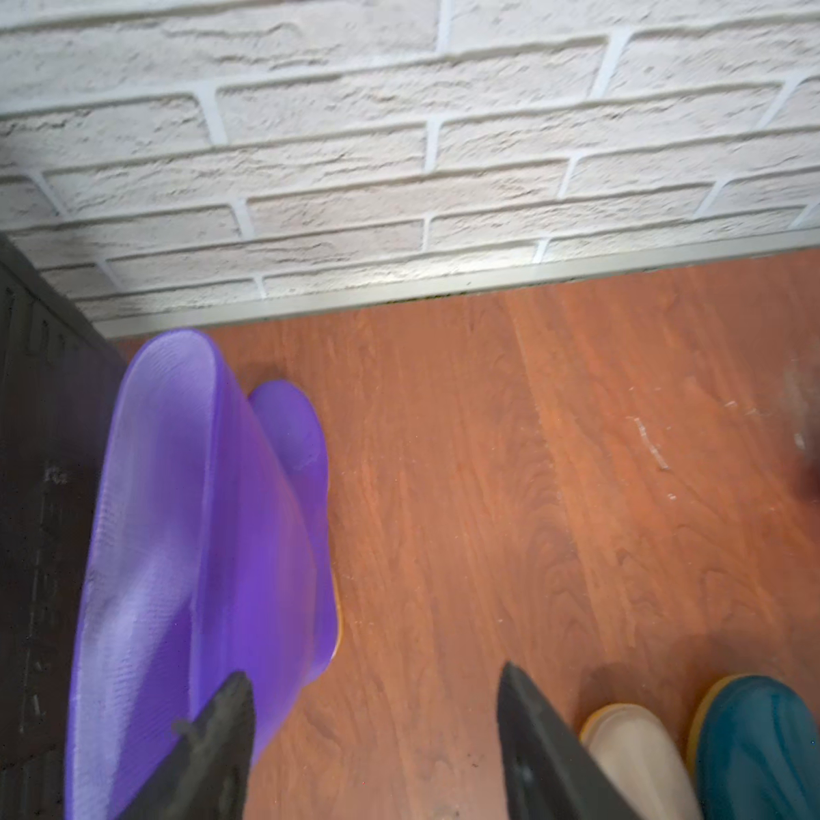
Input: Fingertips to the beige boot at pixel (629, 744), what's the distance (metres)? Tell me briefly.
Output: About 0.344 metres from the beige boot at pixel (629, 744).
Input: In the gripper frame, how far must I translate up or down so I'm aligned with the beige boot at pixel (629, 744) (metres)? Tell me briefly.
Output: The gripper should go 0.257 metres down.
